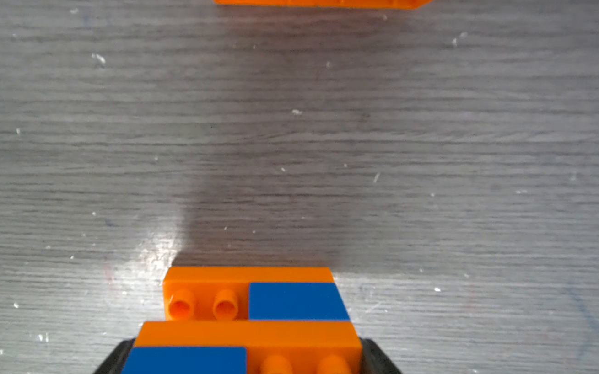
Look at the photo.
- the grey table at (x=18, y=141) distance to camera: 9.7 cm
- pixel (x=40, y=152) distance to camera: 9.9 cm
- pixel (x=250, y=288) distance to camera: 10.6 cm
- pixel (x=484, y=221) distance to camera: 12.3 cm
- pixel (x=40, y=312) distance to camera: 11.6 cm
